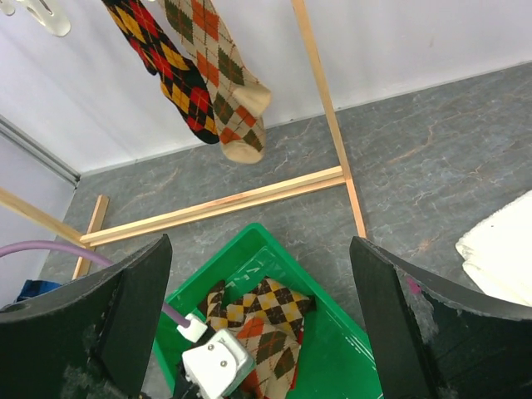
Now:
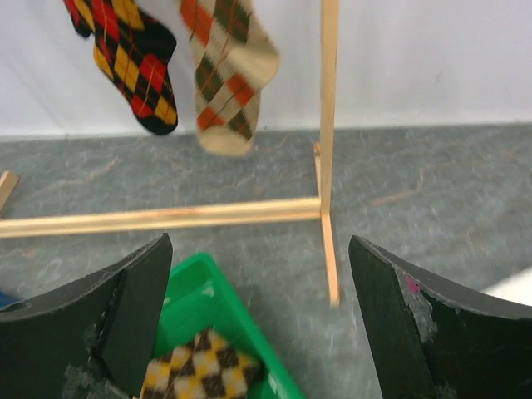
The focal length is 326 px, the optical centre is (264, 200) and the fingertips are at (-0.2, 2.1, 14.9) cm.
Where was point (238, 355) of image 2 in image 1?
[291, 294]
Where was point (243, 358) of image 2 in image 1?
[297, 296]
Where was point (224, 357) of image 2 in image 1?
[281, 296]
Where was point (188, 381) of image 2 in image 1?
[256, 314]
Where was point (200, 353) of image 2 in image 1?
[263, 295]
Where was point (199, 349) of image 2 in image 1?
[262, 293]
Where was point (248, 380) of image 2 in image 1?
[302, 310]
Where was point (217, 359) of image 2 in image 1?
[276, 298]
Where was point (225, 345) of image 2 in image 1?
[281, 288]
